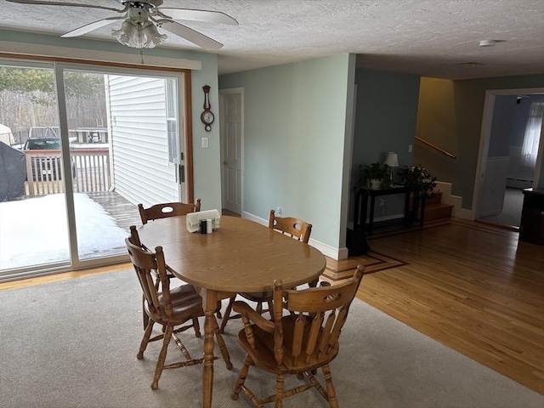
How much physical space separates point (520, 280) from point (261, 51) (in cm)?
356

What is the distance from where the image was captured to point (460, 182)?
6.78 meters

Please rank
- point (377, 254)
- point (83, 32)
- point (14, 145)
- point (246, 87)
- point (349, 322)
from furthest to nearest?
point (246, 87) > point (377, 254) > point (14, 145) > point (349, 322) > point (83, 32)

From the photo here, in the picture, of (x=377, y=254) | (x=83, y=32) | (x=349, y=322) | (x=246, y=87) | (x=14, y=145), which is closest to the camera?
(x=83, y=32)

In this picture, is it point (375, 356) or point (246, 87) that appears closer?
point (375, 356)

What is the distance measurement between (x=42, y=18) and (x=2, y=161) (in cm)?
150

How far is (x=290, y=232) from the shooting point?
2.83 metres

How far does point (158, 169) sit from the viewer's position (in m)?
4.55

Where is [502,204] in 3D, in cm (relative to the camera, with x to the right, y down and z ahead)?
(410, 1, 710)

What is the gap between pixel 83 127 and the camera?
3.92 metres

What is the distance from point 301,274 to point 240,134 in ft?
14.7

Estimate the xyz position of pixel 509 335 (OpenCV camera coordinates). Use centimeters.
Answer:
(178, 99, 300)

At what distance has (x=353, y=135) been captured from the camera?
5.52 metres

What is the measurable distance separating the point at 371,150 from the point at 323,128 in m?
1.51

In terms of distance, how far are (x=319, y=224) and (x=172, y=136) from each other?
1971 mm

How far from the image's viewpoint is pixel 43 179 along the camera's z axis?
388cm

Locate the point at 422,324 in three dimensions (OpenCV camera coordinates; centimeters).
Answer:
(118, 94, 313)

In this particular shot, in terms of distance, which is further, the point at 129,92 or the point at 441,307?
the point at 129,92

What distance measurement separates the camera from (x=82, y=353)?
2615 mm

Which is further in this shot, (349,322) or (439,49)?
(439,49)

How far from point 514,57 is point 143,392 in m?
4.67

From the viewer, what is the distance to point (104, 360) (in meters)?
2.54

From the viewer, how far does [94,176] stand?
410 centimetres
